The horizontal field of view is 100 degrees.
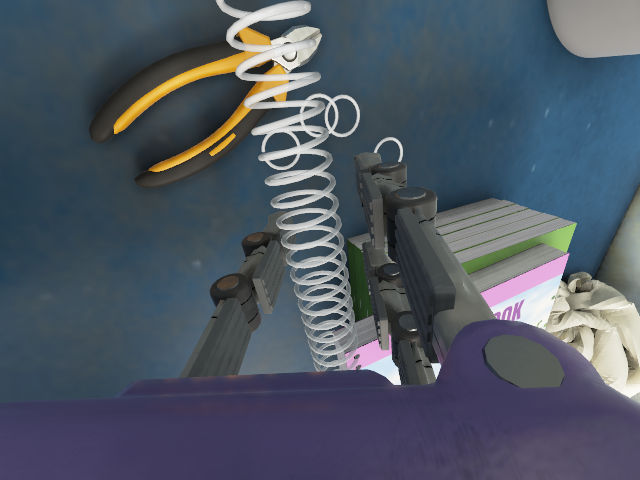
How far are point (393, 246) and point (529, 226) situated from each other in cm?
22.2

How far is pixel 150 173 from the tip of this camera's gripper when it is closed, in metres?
0.119

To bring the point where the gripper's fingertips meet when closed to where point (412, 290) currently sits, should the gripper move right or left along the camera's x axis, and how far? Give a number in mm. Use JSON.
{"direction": "right", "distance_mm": 19}

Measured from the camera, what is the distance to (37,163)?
15.9 cm

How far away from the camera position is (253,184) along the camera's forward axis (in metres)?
0.208

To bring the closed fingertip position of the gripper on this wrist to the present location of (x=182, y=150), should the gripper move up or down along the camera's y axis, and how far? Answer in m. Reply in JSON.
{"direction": "up", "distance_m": 0.059}

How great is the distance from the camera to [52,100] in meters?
0.151

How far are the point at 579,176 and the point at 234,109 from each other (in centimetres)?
42.6

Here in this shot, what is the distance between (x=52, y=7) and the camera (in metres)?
0.138

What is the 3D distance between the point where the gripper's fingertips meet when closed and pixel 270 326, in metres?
0.159

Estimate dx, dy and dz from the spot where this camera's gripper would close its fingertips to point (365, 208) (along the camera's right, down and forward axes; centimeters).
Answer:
(1.5, -1.1, -3.9)

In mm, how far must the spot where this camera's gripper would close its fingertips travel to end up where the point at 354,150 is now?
111

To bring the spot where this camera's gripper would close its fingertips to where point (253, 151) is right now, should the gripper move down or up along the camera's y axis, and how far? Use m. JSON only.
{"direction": "up", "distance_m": 0.064}

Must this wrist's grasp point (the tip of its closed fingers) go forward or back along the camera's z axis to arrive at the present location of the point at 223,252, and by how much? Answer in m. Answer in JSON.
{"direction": "forward", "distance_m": 0.074}

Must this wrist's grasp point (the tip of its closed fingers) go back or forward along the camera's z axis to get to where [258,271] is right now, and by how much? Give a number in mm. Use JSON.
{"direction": "back", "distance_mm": 38}

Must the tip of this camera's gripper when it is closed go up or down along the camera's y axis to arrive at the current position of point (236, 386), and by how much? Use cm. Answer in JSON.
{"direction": "down", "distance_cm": 2.3}

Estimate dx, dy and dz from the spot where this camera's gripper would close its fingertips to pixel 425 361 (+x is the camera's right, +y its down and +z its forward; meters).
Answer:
(0.036, 0.045, -0.049)

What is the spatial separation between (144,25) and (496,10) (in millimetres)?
261

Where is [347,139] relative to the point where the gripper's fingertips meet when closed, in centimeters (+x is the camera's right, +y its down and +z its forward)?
(2.0, -8.1, 7.3)

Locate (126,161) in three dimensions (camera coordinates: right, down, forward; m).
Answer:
(-0.125, -0.051, 0.174)
